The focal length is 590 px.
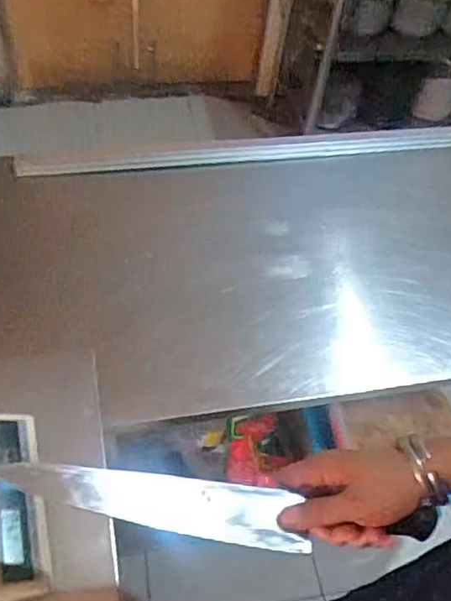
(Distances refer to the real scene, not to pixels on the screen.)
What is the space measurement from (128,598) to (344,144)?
102.3 centimetres

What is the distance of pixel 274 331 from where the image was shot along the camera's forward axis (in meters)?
0.872

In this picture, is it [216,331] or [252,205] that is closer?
[216,331]

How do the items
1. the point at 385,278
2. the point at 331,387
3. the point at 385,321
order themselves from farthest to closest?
the point at 385,278, the point at 385,321, the point at 331,387

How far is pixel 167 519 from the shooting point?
0.468 meters

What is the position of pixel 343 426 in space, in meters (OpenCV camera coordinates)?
(0.230, 0.247, 1.155)

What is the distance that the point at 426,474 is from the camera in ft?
1.622

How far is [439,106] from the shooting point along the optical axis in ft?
7.335

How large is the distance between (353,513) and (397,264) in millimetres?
643

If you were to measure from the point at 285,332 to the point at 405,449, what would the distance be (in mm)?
380

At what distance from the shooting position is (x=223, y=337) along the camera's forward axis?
0.851 meters

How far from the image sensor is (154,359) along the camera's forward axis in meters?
0.807

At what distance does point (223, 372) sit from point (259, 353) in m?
0.066

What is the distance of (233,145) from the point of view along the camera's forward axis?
105.6 cm

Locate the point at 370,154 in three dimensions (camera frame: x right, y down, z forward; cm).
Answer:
(28.0, -28.3, 113.5)

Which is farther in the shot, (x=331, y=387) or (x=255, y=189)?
(x=255, y=189)

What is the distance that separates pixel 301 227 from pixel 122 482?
0.626 metres

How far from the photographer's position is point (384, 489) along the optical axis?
1.615 ft

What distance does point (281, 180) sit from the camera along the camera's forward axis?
41.39 inches

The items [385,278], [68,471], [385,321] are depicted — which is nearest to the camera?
[68,471]

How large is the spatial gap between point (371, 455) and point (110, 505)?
226 mm

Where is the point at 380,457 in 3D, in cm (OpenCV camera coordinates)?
(13.4, 13.6, 51.2)

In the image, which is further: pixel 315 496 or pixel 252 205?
pixel 252 205
